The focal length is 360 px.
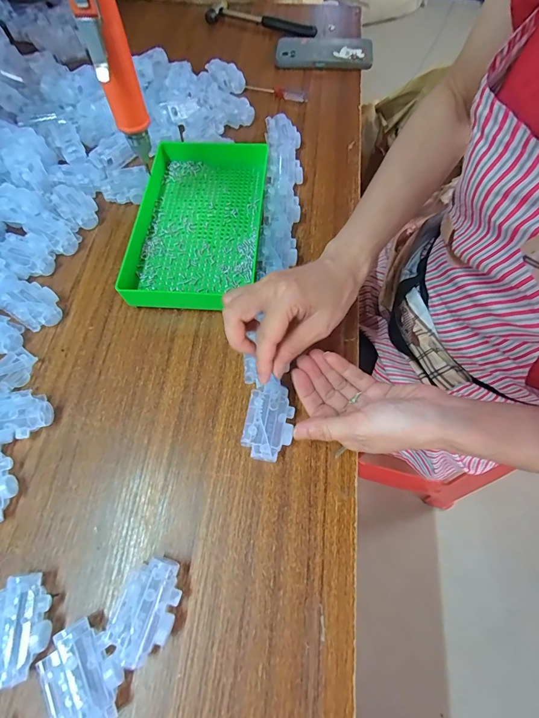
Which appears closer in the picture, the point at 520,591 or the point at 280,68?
the point at 280,68

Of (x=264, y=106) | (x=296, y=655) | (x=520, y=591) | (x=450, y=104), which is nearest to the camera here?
(x=296, y=655)

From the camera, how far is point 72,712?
0.245m

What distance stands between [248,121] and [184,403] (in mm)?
446

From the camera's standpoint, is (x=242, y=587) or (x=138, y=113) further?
(x=138, y=113)

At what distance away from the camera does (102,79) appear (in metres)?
0.301

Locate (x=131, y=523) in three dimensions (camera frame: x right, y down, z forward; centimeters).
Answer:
(-12.1, 14.5, 31.8)

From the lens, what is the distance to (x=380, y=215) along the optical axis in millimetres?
335

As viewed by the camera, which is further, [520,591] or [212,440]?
[520,591]

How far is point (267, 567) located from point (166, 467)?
0.411ft

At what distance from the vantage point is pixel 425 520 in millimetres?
908

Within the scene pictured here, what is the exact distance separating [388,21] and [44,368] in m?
2.621

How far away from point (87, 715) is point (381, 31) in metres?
2.838

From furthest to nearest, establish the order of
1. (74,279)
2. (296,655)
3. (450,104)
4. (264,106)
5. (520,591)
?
1. (520,591)
2. (264,106)
3. (74,279)
4. (450,104)
5. (296,655)

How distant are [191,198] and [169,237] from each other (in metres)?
0.072

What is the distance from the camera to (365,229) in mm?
333

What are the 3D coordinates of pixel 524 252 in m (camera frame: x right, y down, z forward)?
(0.159, -0.066, 0.225)

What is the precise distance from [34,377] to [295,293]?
292mm

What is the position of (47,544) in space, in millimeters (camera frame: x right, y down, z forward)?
(-192, 161, 313)

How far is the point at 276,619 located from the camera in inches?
11.32

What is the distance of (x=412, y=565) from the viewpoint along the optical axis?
2.869ft

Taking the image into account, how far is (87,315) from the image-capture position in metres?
0.408

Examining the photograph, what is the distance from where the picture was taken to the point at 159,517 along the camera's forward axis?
1.048 feet
